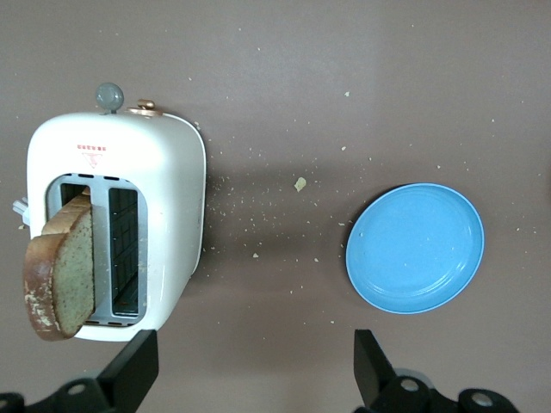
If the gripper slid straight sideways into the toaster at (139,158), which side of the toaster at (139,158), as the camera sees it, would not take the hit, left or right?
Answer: left
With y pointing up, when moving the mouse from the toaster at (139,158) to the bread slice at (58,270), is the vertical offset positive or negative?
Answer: negative
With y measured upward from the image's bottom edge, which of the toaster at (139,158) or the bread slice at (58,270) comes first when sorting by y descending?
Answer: the toaster
